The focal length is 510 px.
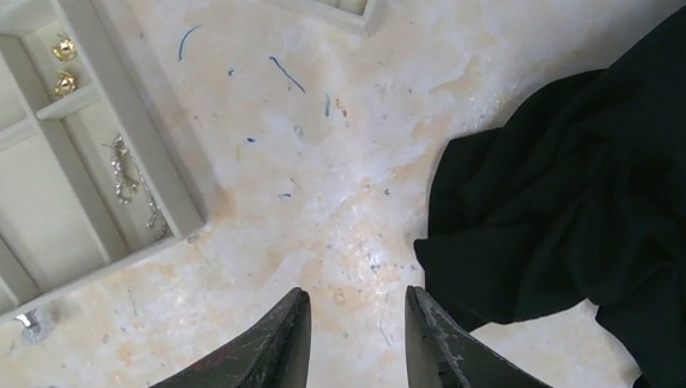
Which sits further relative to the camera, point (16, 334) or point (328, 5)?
point (16, 334)

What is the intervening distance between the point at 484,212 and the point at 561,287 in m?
0.05

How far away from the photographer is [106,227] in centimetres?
28.1

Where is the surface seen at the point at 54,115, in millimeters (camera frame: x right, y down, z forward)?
(-148, -40, 273)

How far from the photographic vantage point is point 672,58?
0.618 feet

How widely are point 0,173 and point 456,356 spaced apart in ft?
0.97

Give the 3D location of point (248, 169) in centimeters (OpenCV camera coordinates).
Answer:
(-4.9, -1.3, 27.7)

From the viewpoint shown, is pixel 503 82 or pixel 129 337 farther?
pixel 129 337

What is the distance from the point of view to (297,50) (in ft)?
0.87

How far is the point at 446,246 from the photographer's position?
24.3 centimetres

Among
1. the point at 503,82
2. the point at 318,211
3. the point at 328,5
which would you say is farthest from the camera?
the point at 318,211

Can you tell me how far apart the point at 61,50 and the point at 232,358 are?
0.24 metres

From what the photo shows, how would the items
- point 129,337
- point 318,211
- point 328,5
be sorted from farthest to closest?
1. point 129,337
2. point 318,211
3. point 328,5

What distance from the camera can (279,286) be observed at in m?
0.29

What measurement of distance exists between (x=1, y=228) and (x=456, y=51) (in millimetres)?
268

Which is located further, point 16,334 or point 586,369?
point 16,334

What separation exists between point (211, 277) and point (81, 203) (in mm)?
77

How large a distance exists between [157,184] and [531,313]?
0.19 metres

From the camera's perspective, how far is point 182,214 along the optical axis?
0.877ft

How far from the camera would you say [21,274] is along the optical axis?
297 millimetres

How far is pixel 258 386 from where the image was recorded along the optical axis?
7.9cm

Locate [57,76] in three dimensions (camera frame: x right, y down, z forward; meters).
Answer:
(-0.148, -0.061, 0.278)

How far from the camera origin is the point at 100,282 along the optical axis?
29.9cm
